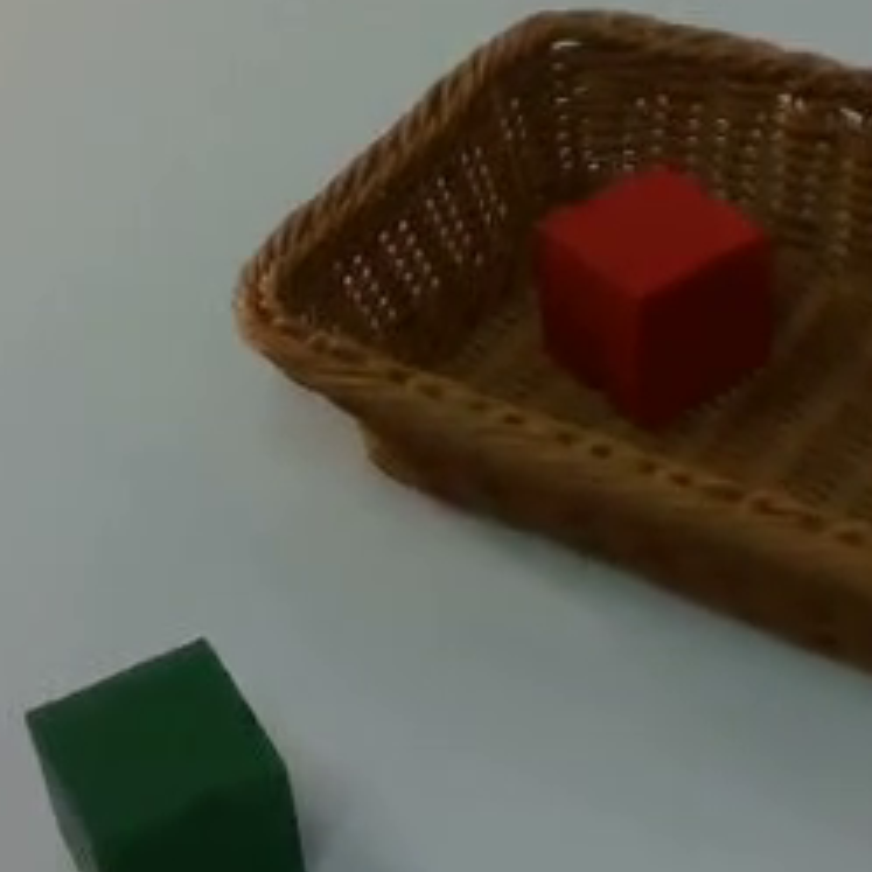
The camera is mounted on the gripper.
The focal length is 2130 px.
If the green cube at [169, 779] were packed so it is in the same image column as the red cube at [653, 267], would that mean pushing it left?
no
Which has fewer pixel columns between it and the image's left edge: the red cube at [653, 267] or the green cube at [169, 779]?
the green cube
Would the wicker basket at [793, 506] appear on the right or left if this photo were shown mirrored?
left
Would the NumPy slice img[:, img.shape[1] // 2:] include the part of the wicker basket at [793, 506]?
yes
